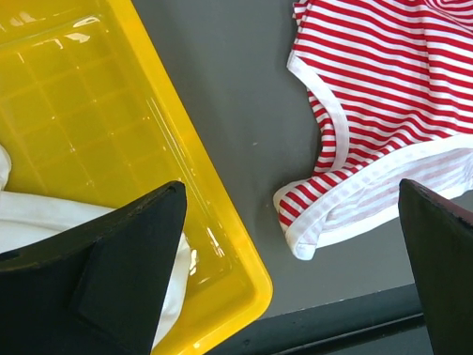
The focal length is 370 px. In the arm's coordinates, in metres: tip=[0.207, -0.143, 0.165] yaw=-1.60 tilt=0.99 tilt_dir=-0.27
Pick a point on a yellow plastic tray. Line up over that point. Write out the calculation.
Yellow plastic tray: at (218, 225)
Spot straight below the gripper: (227, 180)
Offset right in the picture: about -0.014 m
Offset up in the picture: about -0.029 m
Picture right, in the arm's axes = (cos(yaw), sin(yaw)) = (cos(-1.60), sin(-1.60)) = (-0.029, -1.000)
Picture up, in the arm's axes = (-sin(yaw), cos(yaw)) = (1.000, -0.029)
Move = offset right * picture right + offset up * picture up = -0.014 * (-0.029, -1.000) + (-0.029) * (1.000, -0.029) = (-0.029, 0.015) m
Goal = tip + move = (0.207, -0.143) + (-0.029, 0.015) = (0.178, -0.128) m
Length of the move = sqrt((-0.029)^2 + 0.015^2) = 0.033 m
Lined up to begin with (within 0.02 m)? 0.033 >= 0.02, so no
